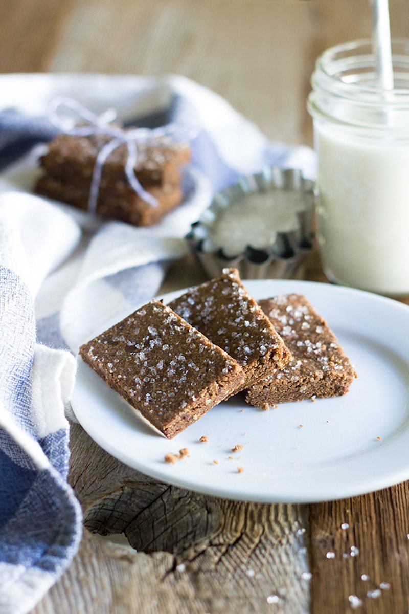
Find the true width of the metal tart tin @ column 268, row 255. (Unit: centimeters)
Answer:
Roughly 7.6 centimeters.
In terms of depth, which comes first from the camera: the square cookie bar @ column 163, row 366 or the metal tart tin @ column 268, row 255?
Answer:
The square cookie bar.
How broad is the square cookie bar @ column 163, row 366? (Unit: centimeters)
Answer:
Roughly 4.7 centimeters.
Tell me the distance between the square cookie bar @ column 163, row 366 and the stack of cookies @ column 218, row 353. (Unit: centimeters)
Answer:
Roughly 2.6 centimeters.
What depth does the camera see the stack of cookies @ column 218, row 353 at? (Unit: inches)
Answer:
Roughly 20.4 inches.
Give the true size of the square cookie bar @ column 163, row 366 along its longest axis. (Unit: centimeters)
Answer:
Roughly 6.7 centimeters.
